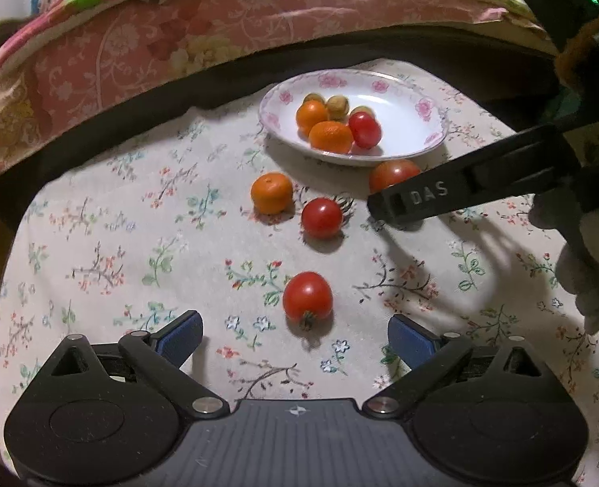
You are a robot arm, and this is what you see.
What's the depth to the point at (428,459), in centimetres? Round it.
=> 4 centimetres.
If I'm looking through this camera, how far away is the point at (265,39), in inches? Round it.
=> Estimated at 12 inches.
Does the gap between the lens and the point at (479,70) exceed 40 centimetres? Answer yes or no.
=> Yes
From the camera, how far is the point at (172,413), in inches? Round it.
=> Roughly 2 inches.
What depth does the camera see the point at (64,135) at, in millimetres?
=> Depth: 259 millimetres.
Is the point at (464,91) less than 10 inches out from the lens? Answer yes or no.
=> No
